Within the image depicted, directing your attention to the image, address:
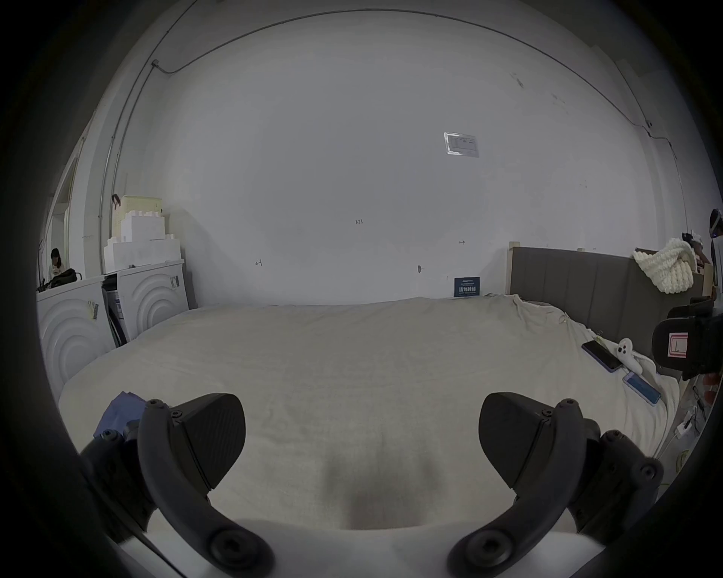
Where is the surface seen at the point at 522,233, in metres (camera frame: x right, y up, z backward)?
(1.064, 0.376, -1.133)

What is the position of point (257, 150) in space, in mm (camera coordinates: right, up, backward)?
(-689, 915, -1093)

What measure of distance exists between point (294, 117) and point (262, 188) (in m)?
0.528

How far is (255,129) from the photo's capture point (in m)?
1.057

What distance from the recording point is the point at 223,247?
123.0cm

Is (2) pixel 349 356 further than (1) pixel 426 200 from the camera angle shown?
No

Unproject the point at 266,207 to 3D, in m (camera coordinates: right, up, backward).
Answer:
(-0.592, 0.509, -1.172)

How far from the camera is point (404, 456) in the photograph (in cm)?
26.9

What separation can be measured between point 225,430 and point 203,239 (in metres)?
1.642

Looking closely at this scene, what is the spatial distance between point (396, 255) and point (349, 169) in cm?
58.2

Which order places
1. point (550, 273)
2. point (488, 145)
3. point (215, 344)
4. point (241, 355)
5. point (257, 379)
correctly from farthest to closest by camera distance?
point (488, 145) → point (550, 273) → point (215, 344) → point (241, 355) → point (257, 379)

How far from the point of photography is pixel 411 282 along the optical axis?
1232 mm

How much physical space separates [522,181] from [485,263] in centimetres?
67.3

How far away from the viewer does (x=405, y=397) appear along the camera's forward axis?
41.5 cm

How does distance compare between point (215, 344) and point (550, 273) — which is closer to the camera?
point (215, 344)

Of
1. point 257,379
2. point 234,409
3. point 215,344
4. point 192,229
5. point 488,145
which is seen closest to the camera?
point 234,409

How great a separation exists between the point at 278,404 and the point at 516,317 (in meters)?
0.898

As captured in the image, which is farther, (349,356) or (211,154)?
(211,154)

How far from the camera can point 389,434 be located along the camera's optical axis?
319 millimetres

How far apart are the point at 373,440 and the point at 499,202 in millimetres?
1426

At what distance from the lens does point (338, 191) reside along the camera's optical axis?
45.03 inches

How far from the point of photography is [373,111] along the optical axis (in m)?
1.023

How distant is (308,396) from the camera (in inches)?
16.73
